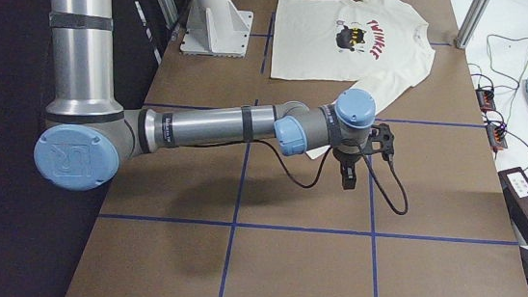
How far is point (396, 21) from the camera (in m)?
1.53
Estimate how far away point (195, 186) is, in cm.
109.0
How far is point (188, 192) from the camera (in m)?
1.08
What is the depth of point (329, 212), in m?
1.04
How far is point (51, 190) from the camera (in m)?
0.90
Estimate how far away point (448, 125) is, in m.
1.22
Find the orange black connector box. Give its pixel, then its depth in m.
(485, 96), 1.381 m
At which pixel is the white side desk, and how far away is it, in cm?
(504, 40), 162.2 cm
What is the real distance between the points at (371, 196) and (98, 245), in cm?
78.7
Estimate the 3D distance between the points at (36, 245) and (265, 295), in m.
0.58
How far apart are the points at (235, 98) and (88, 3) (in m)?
0.74
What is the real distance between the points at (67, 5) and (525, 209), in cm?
125.4
